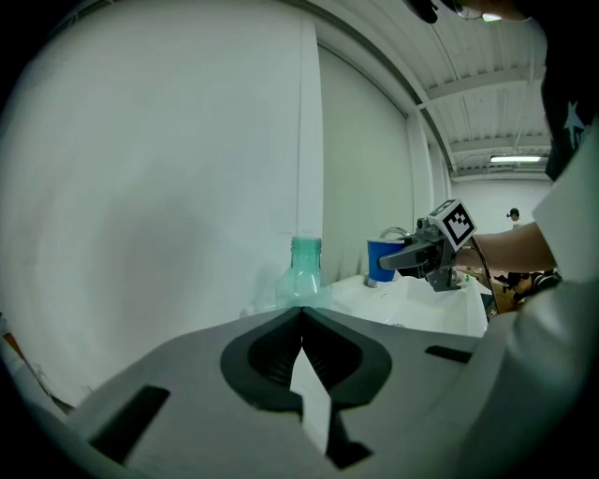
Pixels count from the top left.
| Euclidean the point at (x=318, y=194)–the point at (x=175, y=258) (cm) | 42.9 |
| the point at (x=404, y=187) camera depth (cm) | 112.0 |
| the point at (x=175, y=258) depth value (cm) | 26.1 |
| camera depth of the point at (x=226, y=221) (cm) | 31.3 |
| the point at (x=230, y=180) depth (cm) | 30.8 |
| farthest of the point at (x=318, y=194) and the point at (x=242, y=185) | point at (x=318, y=194) |
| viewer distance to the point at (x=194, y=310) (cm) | 28.4 |
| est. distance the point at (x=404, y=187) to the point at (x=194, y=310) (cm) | 166.2 |
